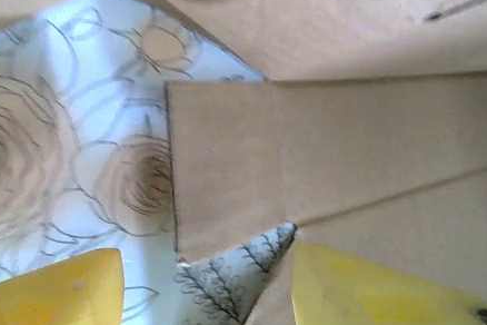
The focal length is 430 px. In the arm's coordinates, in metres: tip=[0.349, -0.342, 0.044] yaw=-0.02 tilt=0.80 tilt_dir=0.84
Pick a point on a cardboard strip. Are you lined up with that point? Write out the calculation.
Cardboard strip: pixel (267, 155)
Where the gripper would land, going straight down: (156, 249)
Gap right in the image ≈ 0.038 m
Gap up in the image ≈ 0.025 m
Image right, in the arm's axes = (cos(yaw), sin(yaw)) = (cos(-0.02), sin(-0.02)) = (1.000, -0.020)
Image up, in the arm's axes = (-sin(yaw), cos(yaw)) = (0.020, 1.000)
Move = gap right × image right + gap up × image up = 0.038 × (1.000, -0.020) + 0.025 × (0.020, 1.000) = (0.038, 0.024) m
New position = tip + move = (0.349, -0.342) + (0.038, 0.024) = (0.387, -0.318) m
Distance to move = √(0.038² + 0.024²) = 0.045 m
Lined up (within 0.02 m)? 0.045 ≥ 0.02, so no
